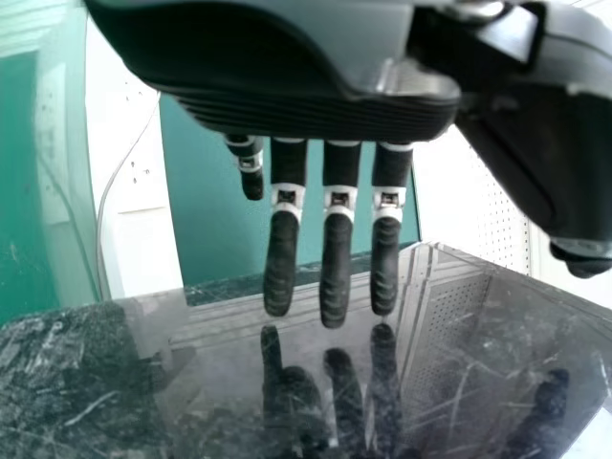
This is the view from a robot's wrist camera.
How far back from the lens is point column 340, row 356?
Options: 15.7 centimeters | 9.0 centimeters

15.7 centimeters

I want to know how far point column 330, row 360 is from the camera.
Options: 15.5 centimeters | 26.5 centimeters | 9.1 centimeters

15.5 centimeters

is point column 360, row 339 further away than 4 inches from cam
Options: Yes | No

Yes

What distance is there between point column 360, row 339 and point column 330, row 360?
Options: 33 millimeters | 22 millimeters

22 millimeters

